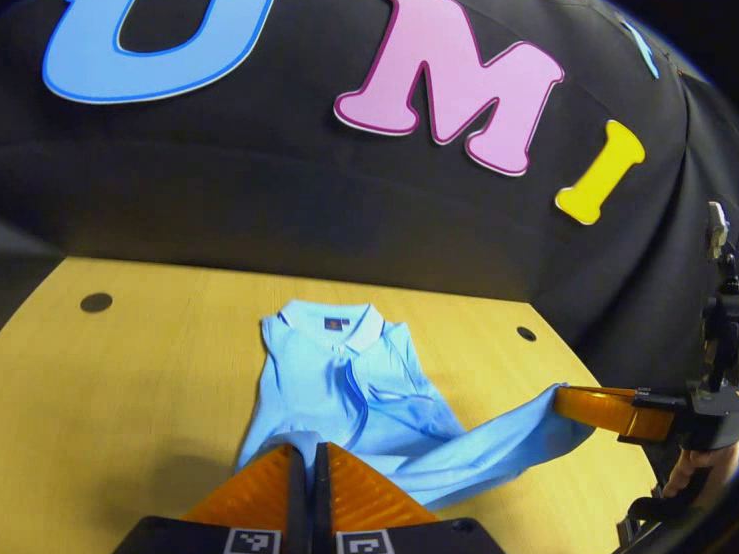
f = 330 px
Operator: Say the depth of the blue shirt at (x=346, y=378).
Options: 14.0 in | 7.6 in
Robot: 14.0 in
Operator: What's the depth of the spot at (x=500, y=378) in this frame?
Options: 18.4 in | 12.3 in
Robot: 18.4 in
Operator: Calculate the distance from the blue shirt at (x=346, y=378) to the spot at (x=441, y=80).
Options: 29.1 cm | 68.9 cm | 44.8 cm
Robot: 44.8 cm
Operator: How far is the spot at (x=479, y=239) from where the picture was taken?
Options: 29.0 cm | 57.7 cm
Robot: 57.7 cm
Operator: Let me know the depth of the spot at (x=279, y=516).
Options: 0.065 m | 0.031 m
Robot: 0.065 m
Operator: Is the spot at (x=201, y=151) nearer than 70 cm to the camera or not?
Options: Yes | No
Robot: Yes
